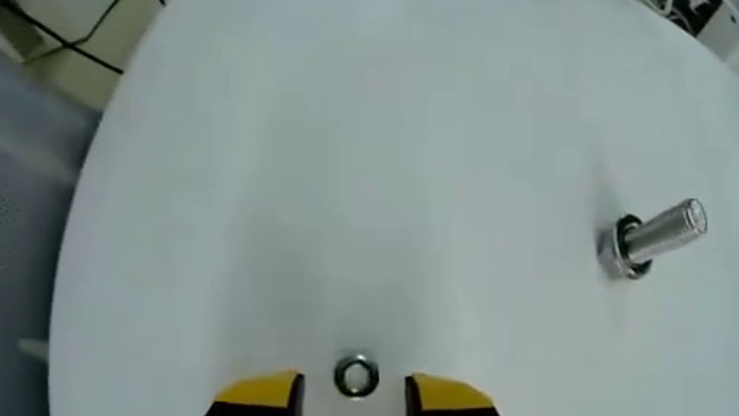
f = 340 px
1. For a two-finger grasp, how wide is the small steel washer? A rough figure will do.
19 millimeters
